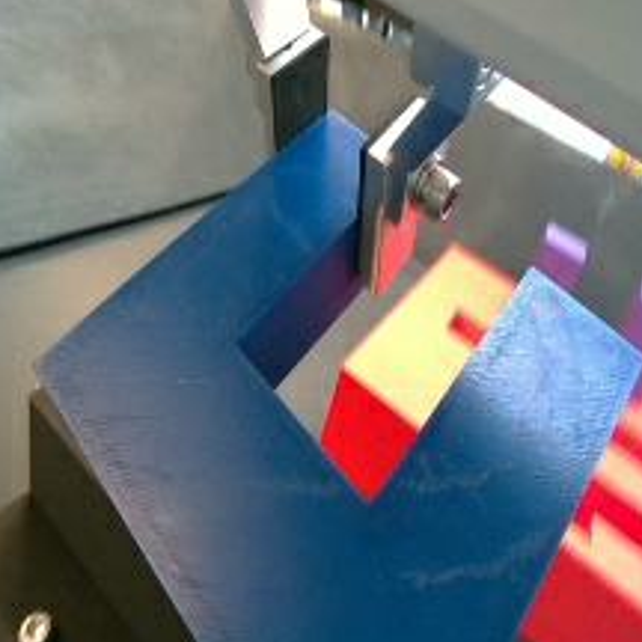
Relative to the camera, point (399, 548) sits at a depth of 9 cm.
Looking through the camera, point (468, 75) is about 11 cm away.
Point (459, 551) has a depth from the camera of 9 cm.
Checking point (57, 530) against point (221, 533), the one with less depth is point (221, 533).
